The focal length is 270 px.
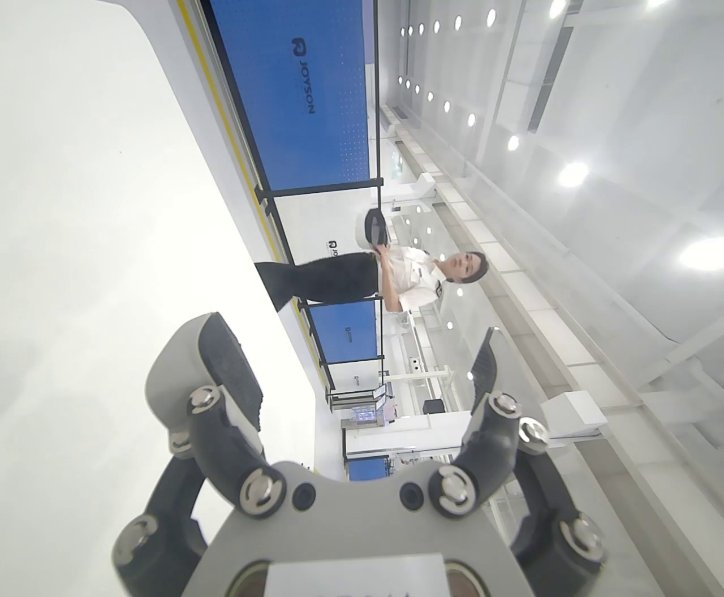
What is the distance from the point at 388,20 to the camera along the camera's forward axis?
211.85 inches

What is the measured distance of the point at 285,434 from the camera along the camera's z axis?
63.3cm

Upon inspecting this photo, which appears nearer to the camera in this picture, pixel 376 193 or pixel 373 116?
pixel 373 116

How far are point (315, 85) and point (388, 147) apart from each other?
5.214 meters

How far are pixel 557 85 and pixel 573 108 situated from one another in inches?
15.90

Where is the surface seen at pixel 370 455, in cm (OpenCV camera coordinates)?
(20.3, 227.7, 414.4)

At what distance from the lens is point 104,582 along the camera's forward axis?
7.10 inches

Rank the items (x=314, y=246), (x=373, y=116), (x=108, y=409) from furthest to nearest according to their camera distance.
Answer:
(x=314, y=246) > (x=373, y=116) > (x=108, y=409)

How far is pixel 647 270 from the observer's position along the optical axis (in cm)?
240.0

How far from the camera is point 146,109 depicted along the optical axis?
10.98 inches

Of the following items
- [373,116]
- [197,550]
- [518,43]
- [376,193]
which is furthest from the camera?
[518,43]

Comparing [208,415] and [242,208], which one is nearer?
[208,415]

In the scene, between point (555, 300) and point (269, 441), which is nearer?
point (269, 441)

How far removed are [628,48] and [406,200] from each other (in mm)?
3533

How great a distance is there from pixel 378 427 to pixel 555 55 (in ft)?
18.147

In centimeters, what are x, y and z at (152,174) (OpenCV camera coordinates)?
(-22.9, -15.7, 28.1)

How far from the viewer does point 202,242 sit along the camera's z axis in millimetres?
369

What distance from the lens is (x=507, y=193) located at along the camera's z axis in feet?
13.136

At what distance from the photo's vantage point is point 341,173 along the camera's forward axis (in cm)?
213.7

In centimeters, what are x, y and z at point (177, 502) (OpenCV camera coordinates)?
(-5.1, 5.3, 7.2)

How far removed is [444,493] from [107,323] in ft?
0.929

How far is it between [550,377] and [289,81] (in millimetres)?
4318

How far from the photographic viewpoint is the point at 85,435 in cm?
18.7
